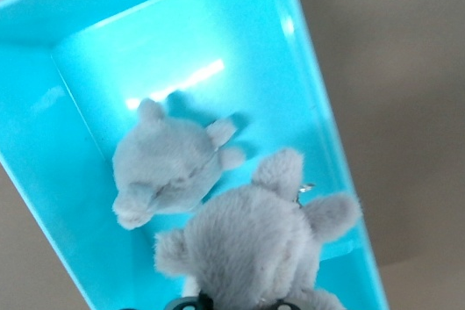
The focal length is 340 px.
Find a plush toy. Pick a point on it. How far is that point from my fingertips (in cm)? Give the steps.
Where the fingertips would meet: pixel (244, 296), depth ≈ 16.4 cm
Plush toy: pixel (170, 160), depth ≈ 28.0 cm
Forward = object depth − fingertip depth = 28.0 − 16.4 = 11.6 cm
Right of the fingertips ≈ -6.8 cm
Down from the fingertips ≈ -6.9 cm
Straight-line distance = √(forward² + right² + down²) = √(11.6² + (-6.8)² + (-6.9)²) = 15.1 cm
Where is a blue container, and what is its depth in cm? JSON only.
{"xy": [121, 28], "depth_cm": 30.9}
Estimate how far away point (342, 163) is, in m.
0.228
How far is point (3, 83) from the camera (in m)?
0.266
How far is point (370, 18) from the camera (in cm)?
29.0
